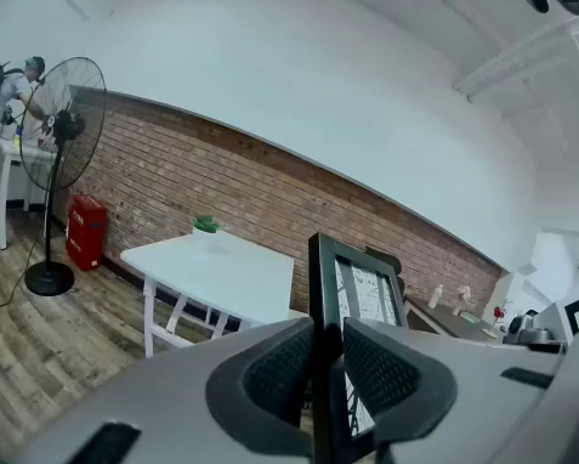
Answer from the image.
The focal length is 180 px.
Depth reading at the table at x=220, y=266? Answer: I'd say 0.786 metres.
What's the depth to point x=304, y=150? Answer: About 1.118 metres.
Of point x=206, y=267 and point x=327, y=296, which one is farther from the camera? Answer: Point x=206, y=267 is further away.
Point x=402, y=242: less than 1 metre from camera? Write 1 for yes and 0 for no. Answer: 0
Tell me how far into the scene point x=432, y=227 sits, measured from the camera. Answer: I'd say 1.298 metres.
